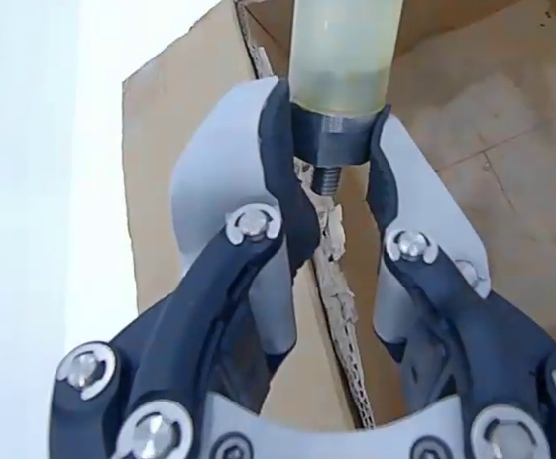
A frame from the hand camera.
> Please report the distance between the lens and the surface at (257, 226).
94 millimetres.
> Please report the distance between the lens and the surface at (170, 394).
75 millimetres.
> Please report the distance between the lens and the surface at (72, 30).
1679 millimetres.
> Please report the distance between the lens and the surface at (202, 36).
314 millimetres.
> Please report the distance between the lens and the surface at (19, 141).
1680 millimetres.
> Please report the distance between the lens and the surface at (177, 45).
325 millimetres.
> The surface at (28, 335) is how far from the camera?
1487 millimetres.
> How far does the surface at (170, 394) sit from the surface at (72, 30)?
1913 millimetres.
